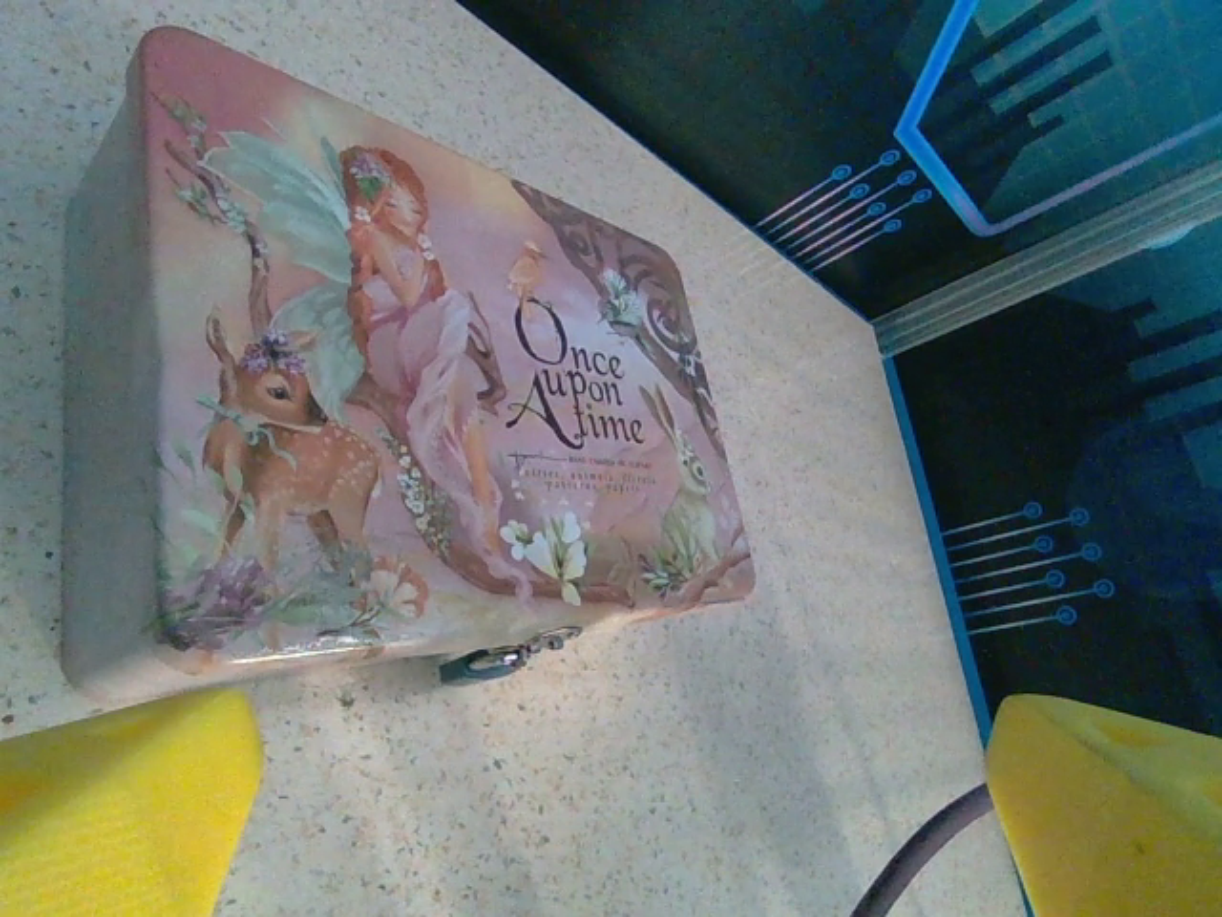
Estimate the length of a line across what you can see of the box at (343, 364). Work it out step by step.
Physical size ≈ 24.8 cm
Edge pixels: (65, 364), (701, 364)
Apparent size = 701 - 65 = 636 px
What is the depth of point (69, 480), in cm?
21.8
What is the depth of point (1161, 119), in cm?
66.0
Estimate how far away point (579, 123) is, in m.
0.53
